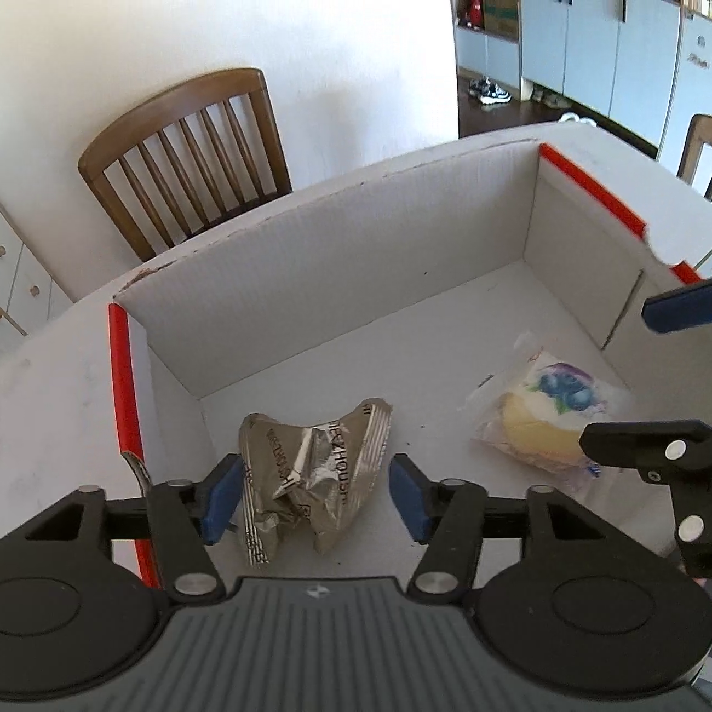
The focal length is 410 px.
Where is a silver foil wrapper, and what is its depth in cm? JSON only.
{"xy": [316, 473], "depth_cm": 19.5}
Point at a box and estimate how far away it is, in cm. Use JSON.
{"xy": [395, 280], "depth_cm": 26.0}
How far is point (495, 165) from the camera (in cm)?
21.0
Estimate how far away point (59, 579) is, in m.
0.053
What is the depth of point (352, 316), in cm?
27.3
